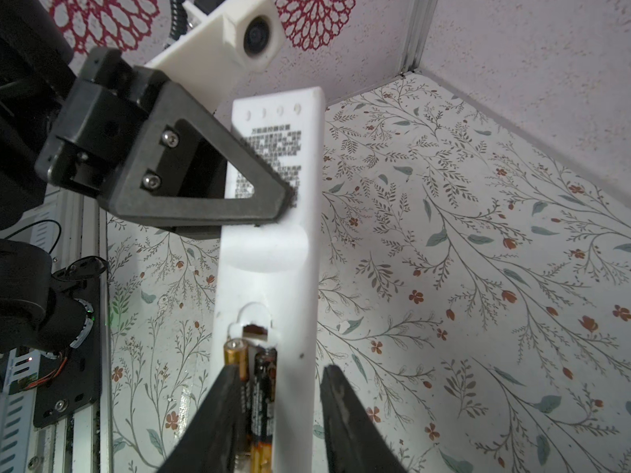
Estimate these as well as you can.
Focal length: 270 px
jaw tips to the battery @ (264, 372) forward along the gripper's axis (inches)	0.4
